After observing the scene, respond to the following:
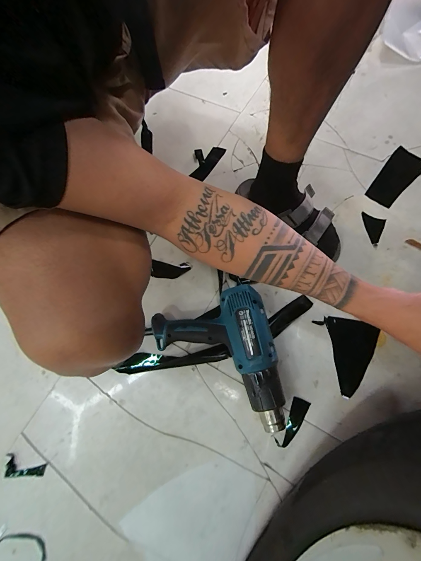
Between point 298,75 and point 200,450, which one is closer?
point 298,75

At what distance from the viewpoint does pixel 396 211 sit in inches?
21.37

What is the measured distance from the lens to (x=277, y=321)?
1.561 ft

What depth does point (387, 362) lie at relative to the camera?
44.8 centimetres

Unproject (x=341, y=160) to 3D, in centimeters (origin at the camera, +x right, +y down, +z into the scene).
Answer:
(31.3, -28.7, 59.5)

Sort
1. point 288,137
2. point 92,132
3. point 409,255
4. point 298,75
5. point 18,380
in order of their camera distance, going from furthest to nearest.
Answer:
point 409,255 → point 18,380 → point 288,137 → point 298,75 → point 92,132

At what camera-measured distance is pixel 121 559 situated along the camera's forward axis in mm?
365

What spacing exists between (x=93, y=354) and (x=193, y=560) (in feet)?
1.260

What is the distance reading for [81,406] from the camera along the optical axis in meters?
0.437

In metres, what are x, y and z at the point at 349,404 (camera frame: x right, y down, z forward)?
(0.239, 0.212, 0.427)

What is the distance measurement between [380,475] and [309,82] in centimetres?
40.7

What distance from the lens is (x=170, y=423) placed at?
1.387ft

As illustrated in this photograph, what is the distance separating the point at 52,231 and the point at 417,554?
353 millimetres

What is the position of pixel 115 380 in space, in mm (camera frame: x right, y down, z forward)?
(-173, 183, 452)

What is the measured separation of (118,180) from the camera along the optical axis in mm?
200

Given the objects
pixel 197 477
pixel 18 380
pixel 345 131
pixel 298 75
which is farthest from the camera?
pixel 345 131

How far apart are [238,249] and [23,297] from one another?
188 millimetres

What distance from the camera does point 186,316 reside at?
489 mm

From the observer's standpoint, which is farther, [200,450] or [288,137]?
[200,450]

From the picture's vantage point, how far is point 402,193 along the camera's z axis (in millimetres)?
560

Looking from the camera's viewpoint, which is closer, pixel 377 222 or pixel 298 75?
pixel 298 75

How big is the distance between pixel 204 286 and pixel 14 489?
17.56 inches

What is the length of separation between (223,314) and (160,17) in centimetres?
39.1
